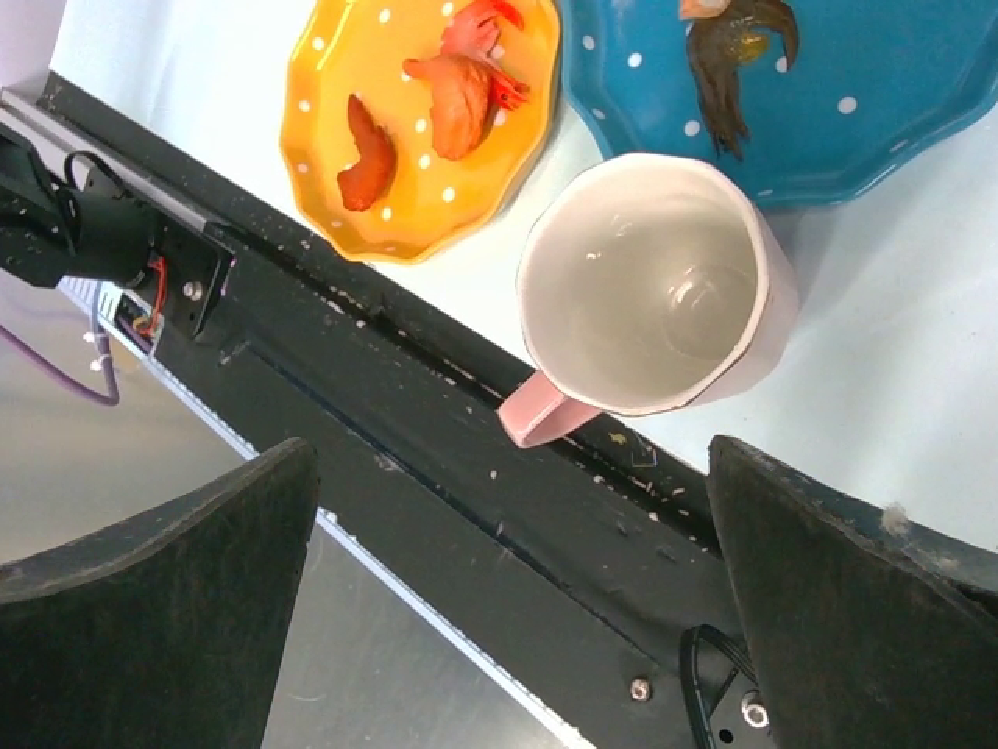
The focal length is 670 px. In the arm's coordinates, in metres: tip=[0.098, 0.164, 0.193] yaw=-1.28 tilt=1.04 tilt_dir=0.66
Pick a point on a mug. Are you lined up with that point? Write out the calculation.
Mug: at (657, 287)
Spot straight below the gripper: (723, 432)
Error right in the picture ≈ -0.020 m
Error up in the picture ≈ 0.063 m
Picture right, in the arm's axes = (cos(yaw), sin(yaw)) = (cos(-1.28), sin(-1.28)) = (0.287, -0.958)
Picture up, in the arm's axes = (-sin(yaw), cos(yaw)) = (0.958, 0.287)
Move = error right × picture right + error up × picture up = -0.020 × (0.287, -0.958) + 0.063 × (0.958, 0.287) = (0.055, 0.037) m
New position = tip + move = (0.098, 0.164) + (0.055, 0.037) = (0.153, 0.201) m
Distance to move = √(0.055² + 0.037²) = 0.066 m
Lined up (within 0.02 m)? 0.066 ≥ 0.02, so no
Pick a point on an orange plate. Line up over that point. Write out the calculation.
Orange plate: at (364, 35)
Spot straight below the gripper: (723, 432)
Error right in the picture ≈ -0.208 m
Error up in the picture ≈ 0.240 m
Picture right, in the arm's axes = (cos(yaw), sin(yaw)) = (cos(-1.28), sin(-1.28)) = (0.287, -0.958)
Picture up, in the arm's axes = (-sin(yaw), cos(yaw)) = (0.958, 0.287)
Move = error right × picture right + error up × picture up = -0.208 × (0.287, -0.958) + 0.240 × (0.958, 0.287) = (0.170, 0.268) m
New position = tip + move = (0.098, 0.164) + (0.170, 0.268) = (0.268, 0.432) m
Distance to move = √(0.170² + 0.268²) = 0.317 m
Already lined up (within 0.02 m)? 0.317 ≥ 0.02, so no
